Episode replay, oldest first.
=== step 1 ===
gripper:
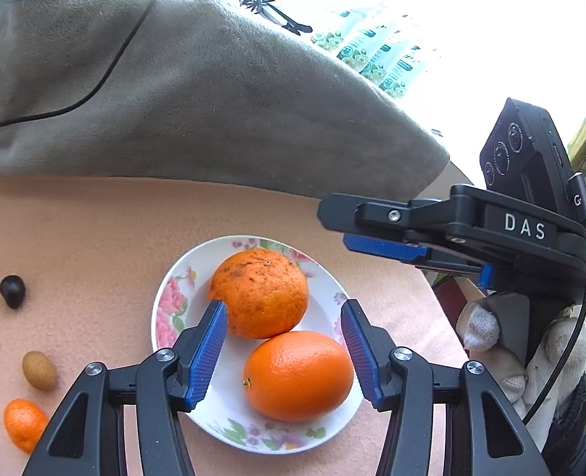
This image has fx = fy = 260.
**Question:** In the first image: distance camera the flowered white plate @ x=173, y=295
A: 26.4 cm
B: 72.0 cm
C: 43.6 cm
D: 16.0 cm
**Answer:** D

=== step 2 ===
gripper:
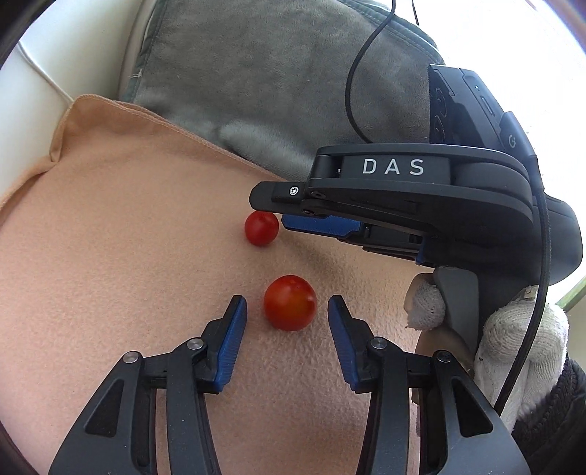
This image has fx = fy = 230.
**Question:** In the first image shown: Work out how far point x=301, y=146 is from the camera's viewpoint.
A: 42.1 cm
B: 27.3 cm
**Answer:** B

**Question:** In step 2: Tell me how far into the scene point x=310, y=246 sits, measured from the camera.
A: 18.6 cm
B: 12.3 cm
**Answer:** A

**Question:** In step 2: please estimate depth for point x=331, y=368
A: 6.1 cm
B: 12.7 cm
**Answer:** B

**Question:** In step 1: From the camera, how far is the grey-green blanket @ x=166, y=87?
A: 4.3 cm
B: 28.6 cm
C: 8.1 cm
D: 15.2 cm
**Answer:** D

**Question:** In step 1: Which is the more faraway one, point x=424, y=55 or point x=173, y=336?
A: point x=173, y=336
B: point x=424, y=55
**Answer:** B

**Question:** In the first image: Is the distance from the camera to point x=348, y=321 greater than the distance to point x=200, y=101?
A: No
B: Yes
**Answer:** A

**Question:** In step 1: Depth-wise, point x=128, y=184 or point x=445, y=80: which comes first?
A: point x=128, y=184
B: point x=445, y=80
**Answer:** A

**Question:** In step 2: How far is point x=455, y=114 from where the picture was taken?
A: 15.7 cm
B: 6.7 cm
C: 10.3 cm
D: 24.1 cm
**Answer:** B

